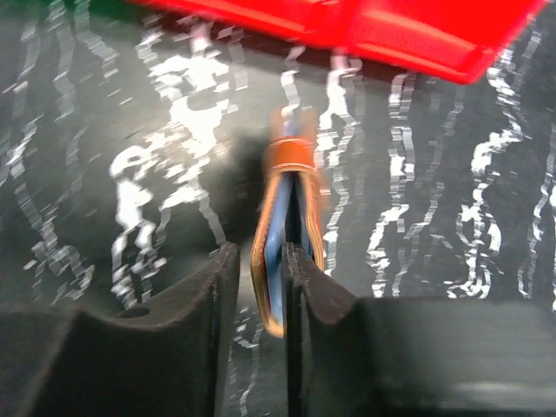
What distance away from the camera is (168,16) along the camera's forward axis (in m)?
0.211

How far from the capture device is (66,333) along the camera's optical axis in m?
0.037

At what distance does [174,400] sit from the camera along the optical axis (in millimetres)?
70

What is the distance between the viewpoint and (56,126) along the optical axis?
0.196m

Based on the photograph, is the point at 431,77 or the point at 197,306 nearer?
the point at 197,306

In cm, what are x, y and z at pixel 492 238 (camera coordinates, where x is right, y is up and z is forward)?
(19.7, -2.5, 31.2)

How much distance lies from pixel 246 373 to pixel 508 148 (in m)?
0.300

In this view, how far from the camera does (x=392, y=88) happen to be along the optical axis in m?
0.267

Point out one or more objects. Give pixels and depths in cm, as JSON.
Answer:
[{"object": "table", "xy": [130, 113], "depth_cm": 20.8}, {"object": "card holder", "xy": [291, 169], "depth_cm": 14.8}]

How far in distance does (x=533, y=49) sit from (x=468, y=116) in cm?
10.0

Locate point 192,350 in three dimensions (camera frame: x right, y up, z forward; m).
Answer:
(-0.021, -0.033, 0.081)

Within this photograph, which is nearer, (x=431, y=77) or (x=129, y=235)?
(x=129, y=235)

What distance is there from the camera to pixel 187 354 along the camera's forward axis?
0.076 m

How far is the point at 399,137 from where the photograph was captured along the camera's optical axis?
272 mm

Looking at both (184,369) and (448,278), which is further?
(448,278)

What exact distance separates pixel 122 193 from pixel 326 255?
0.485ft

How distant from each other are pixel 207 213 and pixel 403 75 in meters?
0.188

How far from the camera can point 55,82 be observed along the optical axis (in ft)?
0.638
